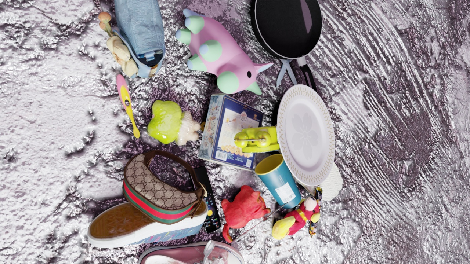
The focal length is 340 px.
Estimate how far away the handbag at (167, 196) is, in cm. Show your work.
Edges: (122, 190), (205, 190)
Physical span across the view: about 16.6 cm
Span in the image = 205 - 122 = 83 px
Depth = focal length * physical span / span in the image = 340 * 16.6 / 83 = 68.0 cm
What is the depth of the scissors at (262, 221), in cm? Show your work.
Edges: (232, 246), (285, 203)
Physical span across the view: about 15.7 cm
Span in the image = sqrt((285 - 232)^2 + (246 - 203)^2) = 68 px
Depth = focal length * physical span / span in the image = 340 * 15.7 / 68 = 78.5 cm
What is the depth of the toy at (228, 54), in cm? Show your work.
Edges: (176, 31), (261, 93)
Physical span across the view: about 23.3 cm
Span in the image = sqrt((261 - 176)^2 + (93 - 31)^2) = 105 px
Depth = focal length * physical span / span in the image = 340 * 23.3 / 105 = 75.4 cm
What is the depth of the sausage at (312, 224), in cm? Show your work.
Edges: (319, 187), (311, 236)
Physical span across the view: about 13.1 cm
Span in the image = sqrt((319 - 311)^2 + (236 - 187)^2) = 50 px
Depth = focal length * physical span / span in the image = 340 * 13.1 / 50 = 89.1 cm
